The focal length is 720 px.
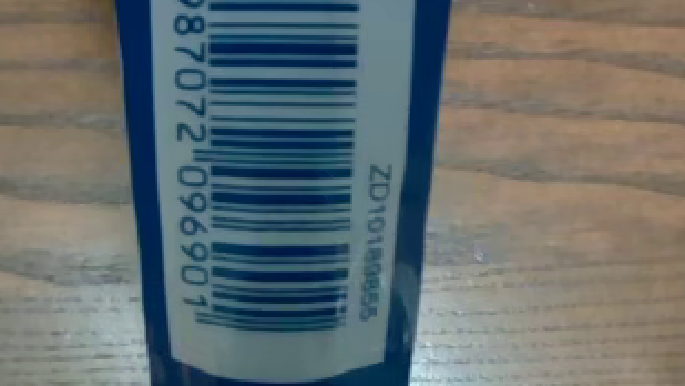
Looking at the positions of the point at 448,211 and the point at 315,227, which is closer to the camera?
the point at 315,227

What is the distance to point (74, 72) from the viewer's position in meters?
0.147

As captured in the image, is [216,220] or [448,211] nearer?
[216,220]

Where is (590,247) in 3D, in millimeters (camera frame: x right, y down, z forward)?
(57, 12, 174)

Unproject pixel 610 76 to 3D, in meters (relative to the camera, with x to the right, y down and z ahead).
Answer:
(0.058, -0.025, 0.163)

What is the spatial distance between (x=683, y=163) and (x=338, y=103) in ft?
0.465

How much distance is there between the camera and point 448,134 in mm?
161

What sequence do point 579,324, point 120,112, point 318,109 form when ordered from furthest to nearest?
point 579,324 > point 120,112 > point 318,109

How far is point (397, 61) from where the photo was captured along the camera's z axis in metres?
0.053

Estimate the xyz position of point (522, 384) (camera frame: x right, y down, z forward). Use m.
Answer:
(0.043, 0.047, 0.184)

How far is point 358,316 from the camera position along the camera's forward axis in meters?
0.057

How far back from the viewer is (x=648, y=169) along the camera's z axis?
170 mm

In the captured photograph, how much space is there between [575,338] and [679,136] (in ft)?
0.174

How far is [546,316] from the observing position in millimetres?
179

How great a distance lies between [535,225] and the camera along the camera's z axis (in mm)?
171

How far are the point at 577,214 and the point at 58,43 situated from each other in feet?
0.398

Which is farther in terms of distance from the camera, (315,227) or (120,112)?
(120,112)

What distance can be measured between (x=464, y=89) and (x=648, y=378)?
8.9 centimetres

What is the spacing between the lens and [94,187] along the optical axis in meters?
0.155

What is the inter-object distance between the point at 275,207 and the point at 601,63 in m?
0.127

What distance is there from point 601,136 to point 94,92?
4.41 inches

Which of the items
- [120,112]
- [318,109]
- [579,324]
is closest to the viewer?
[318,109]

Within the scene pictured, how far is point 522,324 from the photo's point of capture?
0.178 meters
